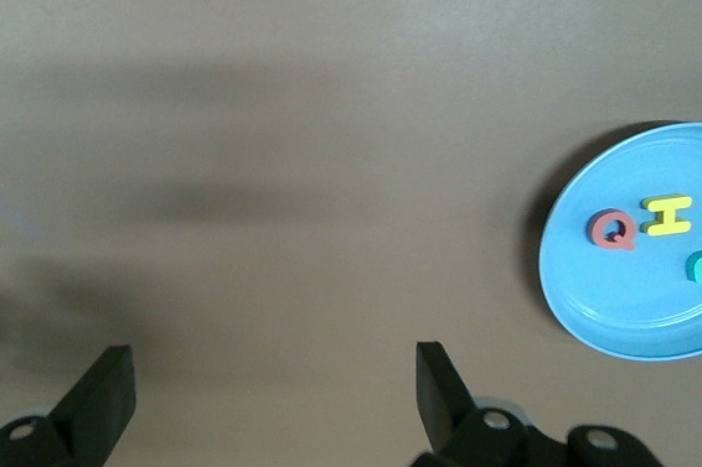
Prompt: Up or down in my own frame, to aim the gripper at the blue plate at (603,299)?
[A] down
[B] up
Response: [A]

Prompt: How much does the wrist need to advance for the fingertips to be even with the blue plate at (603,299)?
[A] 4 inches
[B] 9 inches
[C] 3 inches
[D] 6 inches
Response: [B]

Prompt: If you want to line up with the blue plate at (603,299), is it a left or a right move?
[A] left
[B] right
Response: [B]

